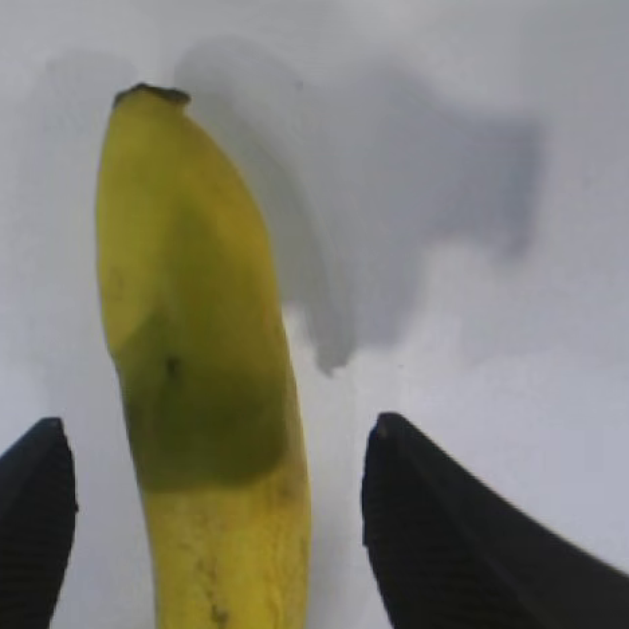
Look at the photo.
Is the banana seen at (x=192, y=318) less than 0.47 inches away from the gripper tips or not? no
